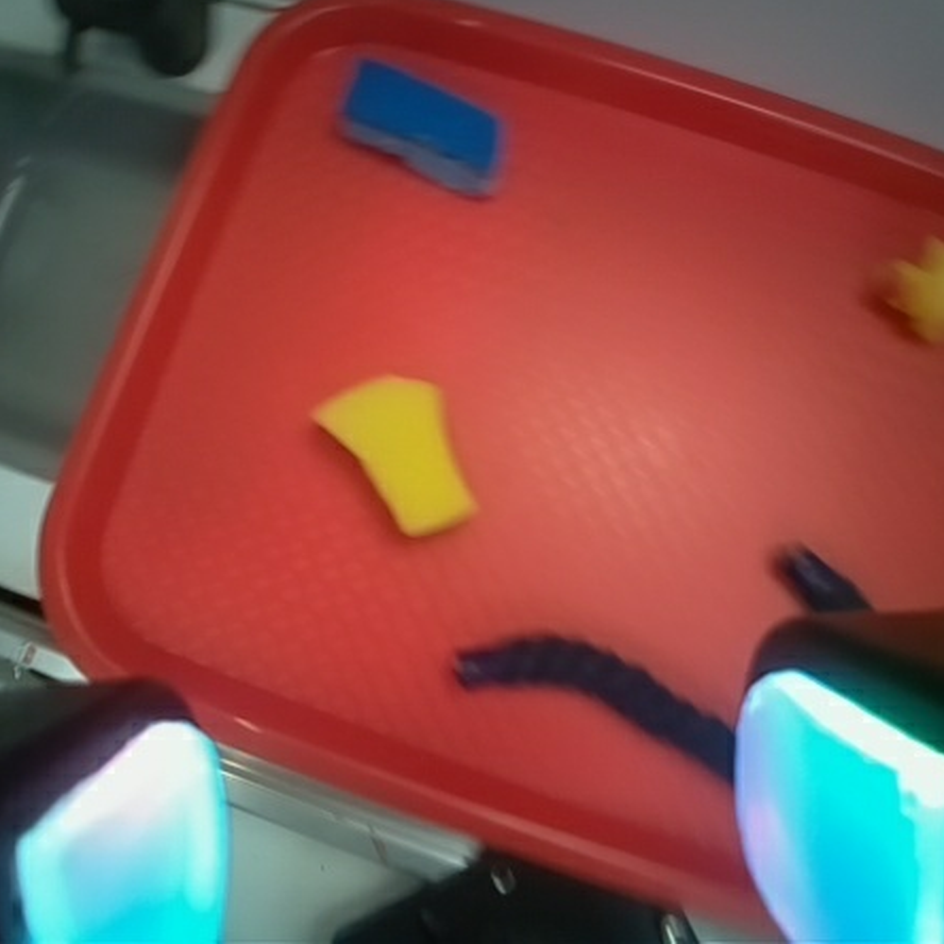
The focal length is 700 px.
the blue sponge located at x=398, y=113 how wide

About 3.2 centimeters across.

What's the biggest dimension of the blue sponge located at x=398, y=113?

I'd put the blue sponge located at x=398, y=113 at 6.7 centimeters.

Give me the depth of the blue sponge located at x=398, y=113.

Estimated at 27.1 centimeters.

